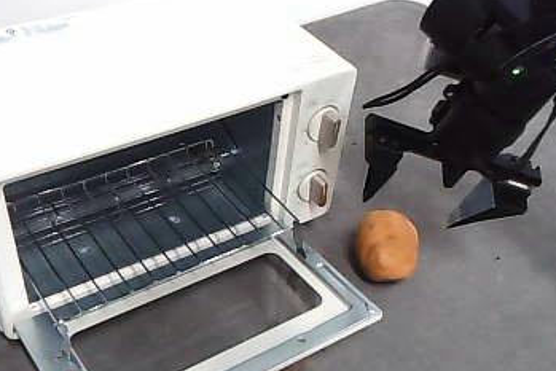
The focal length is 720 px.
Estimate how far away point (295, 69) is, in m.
0.639
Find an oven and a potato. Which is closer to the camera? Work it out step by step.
Oven: at (109, 96), depth ≈ 58.9 cm
Potato: at (386, 242), depth ≈ 72.0 cm
Comparison: 58.9 < 72.0
Closer to the camera: oven
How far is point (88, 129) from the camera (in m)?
0.557
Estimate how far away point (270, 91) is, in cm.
61.4
